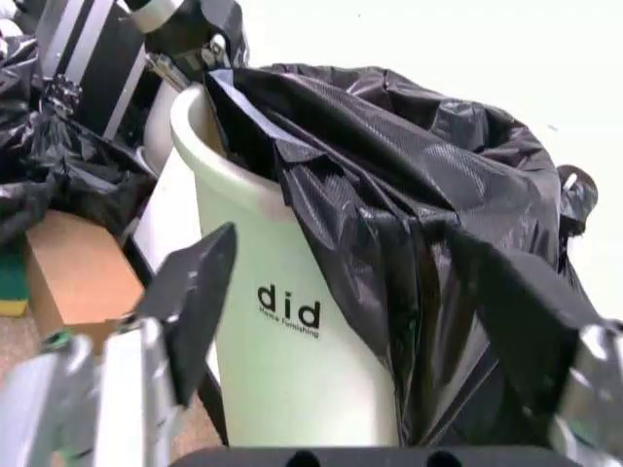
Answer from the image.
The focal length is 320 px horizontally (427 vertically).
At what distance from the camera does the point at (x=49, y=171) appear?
26.0 inches

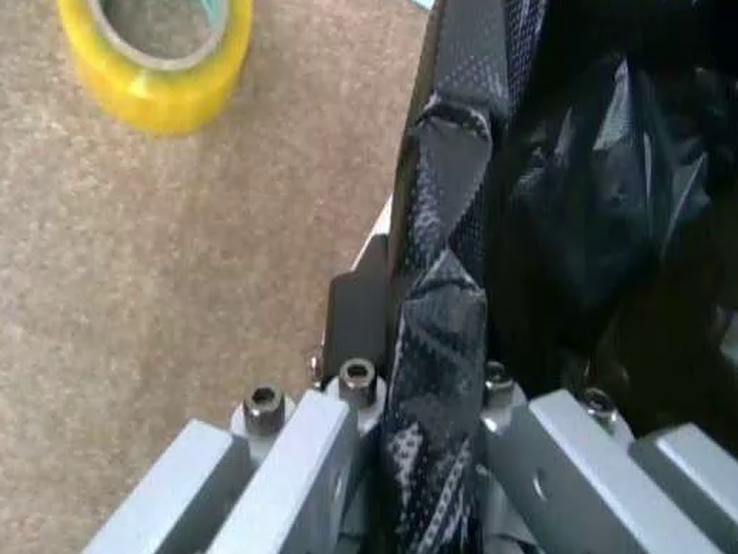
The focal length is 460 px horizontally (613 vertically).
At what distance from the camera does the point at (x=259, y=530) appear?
2.5 inches

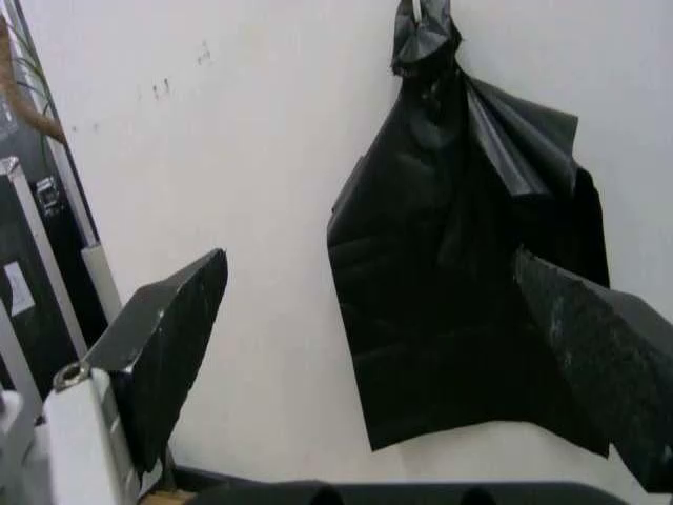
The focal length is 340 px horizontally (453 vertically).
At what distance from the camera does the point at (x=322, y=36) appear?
17.5 inches

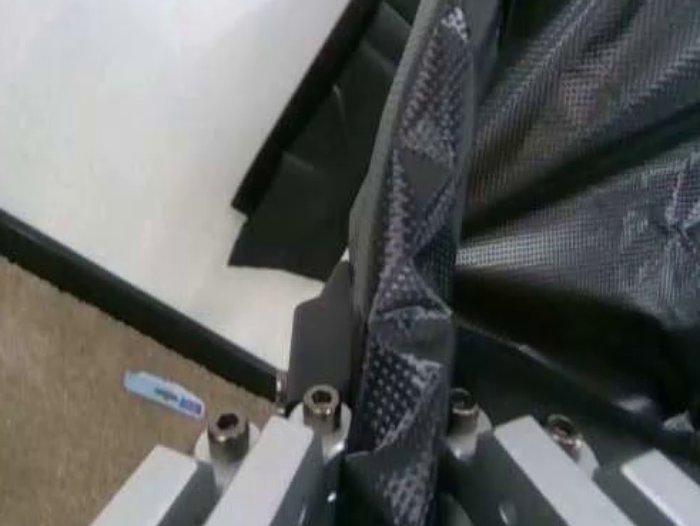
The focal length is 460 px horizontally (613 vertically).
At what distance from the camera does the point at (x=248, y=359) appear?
25.2 inches

